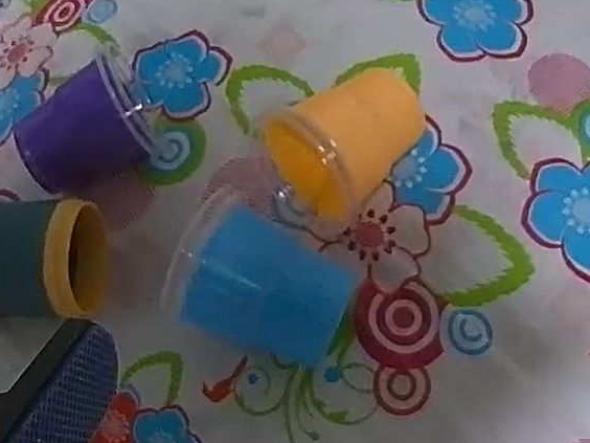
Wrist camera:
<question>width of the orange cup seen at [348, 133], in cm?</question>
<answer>about 6.0 cm</answer>
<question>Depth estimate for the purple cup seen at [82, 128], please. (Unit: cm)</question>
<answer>about 34.3 cm</answer>
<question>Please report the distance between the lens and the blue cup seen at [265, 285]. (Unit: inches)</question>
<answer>about 11.3 in</answer>
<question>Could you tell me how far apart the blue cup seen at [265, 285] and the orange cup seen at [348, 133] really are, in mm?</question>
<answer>about 89 mm</answer>
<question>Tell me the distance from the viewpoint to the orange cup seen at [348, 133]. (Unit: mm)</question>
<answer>about 329 mm</answer>
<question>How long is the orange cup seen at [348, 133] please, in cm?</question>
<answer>about 9.3 cm</answer>
